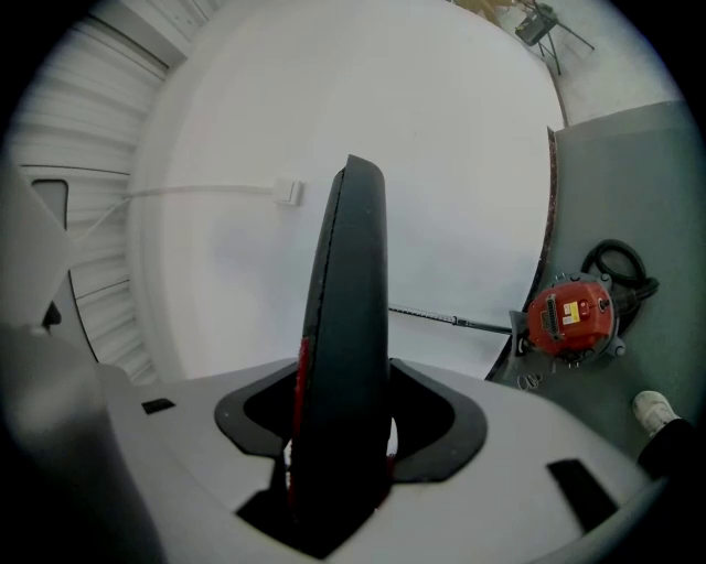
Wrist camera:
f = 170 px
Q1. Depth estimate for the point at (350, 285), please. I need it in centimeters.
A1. 10.0

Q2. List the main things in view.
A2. Red vacuum cleaner, black hose, white wall, shoe, dark gripper finger

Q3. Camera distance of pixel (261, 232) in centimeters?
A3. 59.6

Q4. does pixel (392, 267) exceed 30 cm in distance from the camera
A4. Yes.

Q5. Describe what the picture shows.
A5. A fisheye view past a dark gripper finger shows a white wall, a red vacuum cleaner on a grey-green floor and part of a person's leg and shoe.

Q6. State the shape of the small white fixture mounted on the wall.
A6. Square, box-like

